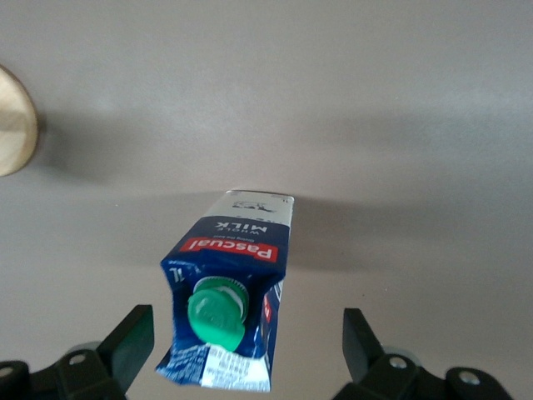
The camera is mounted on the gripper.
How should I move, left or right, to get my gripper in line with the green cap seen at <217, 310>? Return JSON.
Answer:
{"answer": "left"}
